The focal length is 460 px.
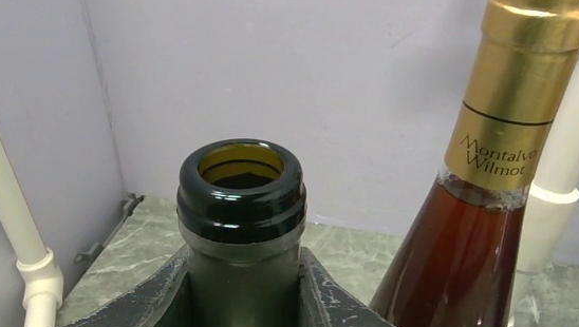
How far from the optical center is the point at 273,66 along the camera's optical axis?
0.46 metres

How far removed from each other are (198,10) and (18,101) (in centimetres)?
18.4

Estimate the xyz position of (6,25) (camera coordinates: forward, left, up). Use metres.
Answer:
(0.375, 0.234, 0.114)

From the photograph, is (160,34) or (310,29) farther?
(160,34)

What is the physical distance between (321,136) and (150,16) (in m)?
0.21

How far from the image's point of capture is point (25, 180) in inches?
16.22

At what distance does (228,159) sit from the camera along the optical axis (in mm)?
112

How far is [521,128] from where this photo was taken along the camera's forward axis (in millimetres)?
145

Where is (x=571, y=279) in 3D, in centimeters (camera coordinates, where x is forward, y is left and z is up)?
(46.6, -28.7, -11.8)

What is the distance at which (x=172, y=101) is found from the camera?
0.51 metres

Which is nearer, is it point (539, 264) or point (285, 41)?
point (539, 264)

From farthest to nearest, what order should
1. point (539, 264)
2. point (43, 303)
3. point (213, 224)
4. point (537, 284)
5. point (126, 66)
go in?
point (126, 66) > point (537, 284) > point (43, 303) > point (539, 264) > point (213, 224)

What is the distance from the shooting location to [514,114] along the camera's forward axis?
144mm

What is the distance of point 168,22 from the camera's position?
0.46 meters

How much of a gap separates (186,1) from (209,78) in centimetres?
7.7

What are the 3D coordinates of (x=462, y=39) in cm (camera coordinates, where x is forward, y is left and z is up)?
(40.5, -14.7, 10.5)

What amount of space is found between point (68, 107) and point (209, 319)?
1.453ft

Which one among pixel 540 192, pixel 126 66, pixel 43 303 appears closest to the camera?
pixel 540 192

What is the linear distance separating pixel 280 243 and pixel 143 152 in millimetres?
485

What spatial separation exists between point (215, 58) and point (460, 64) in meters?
0.23

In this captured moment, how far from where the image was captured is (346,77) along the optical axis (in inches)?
17.56

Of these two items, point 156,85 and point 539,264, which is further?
point 156,85

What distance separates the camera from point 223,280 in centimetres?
10.4
